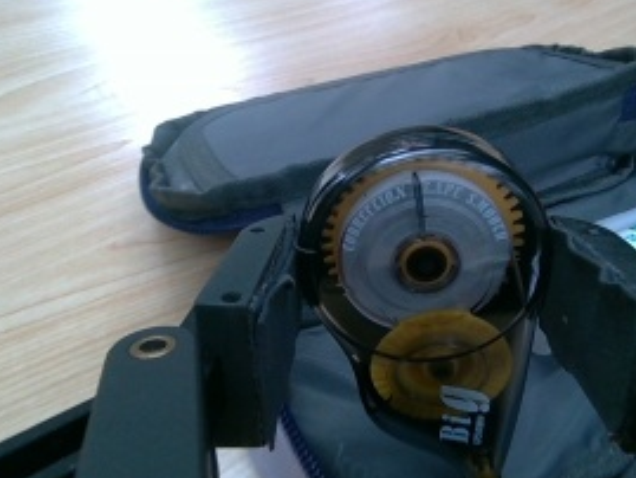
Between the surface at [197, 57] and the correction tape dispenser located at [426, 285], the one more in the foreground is the correction tape dispenser located at [426, 285].
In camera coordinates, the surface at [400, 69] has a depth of 24.8 cm.
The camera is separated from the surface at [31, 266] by 20.3 cm.
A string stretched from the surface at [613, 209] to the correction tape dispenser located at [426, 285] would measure 15.5 cm.
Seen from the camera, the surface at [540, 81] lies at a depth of 20.8 cm.
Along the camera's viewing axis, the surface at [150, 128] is 25.3 cm out.
